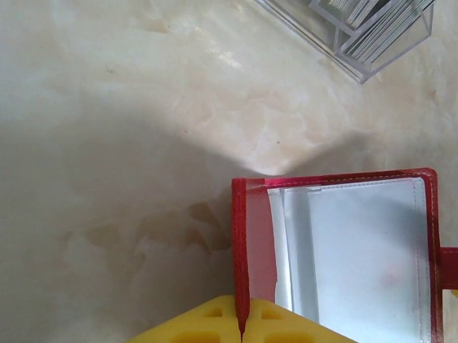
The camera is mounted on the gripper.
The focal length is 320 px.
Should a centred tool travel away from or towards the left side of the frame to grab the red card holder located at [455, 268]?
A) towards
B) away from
B

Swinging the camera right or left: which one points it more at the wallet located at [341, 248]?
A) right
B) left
A

